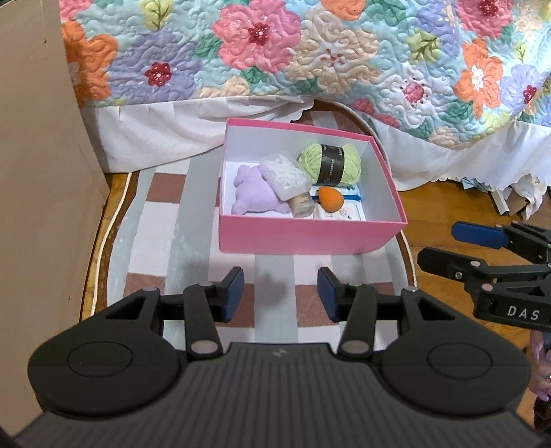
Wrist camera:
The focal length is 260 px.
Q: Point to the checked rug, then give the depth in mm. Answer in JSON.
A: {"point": [193, 221], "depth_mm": 413}
